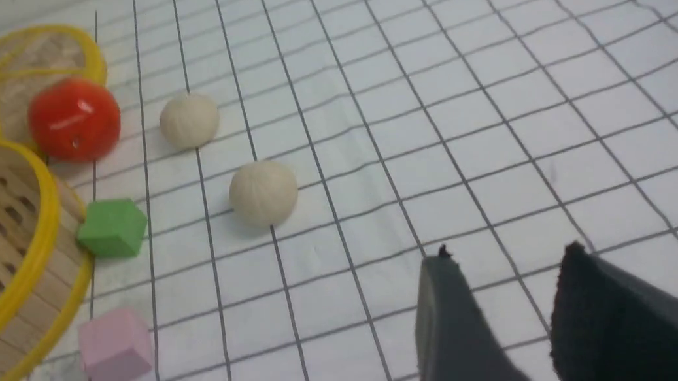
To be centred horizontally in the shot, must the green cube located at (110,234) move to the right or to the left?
Right.
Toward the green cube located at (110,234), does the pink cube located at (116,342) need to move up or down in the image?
Up.
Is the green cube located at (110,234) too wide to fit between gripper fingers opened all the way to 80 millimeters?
No.
